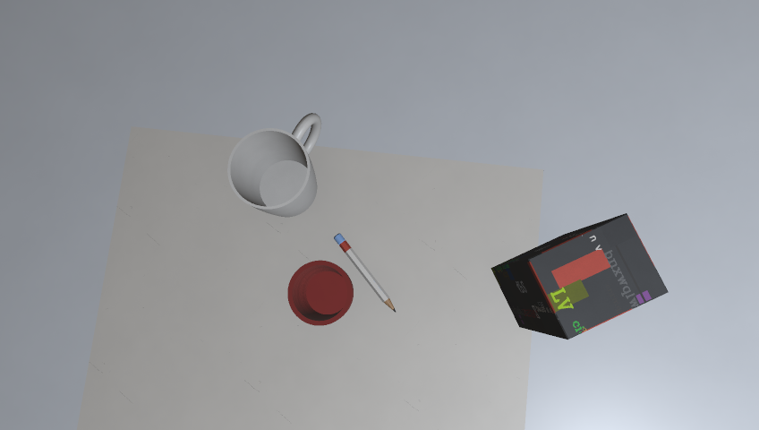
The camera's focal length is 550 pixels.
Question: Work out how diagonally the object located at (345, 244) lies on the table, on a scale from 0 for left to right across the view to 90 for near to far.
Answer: Approx. 52 deg

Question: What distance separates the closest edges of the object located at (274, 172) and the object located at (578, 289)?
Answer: Approx. 18.4 centimetres

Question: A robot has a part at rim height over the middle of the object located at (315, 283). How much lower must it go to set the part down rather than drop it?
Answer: Approx. 6.2 centimetres

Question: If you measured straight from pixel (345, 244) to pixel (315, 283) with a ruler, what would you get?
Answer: Approx. 4.9 centimetres

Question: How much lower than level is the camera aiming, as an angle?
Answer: Approx. 82 deg

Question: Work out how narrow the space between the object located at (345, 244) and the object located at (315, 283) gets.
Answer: Approx. 1.2 centimetres

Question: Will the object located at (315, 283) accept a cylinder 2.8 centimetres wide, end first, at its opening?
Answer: Yes

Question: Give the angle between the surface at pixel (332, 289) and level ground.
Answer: Approx. 0 deg

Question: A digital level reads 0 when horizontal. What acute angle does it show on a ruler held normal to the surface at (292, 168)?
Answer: Approx. 90 deg

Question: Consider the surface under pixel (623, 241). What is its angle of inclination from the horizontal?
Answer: Approx. 0 deg

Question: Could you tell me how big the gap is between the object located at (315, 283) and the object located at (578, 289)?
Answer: Approx. 13.5 centimetres

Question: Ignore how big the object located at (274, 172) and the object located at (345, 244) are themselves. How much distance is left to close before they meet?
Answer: Approx. 3.9 centimetres

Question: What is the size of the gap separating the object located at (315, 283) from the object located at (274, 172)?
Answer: Approx. 5.1 centimetres

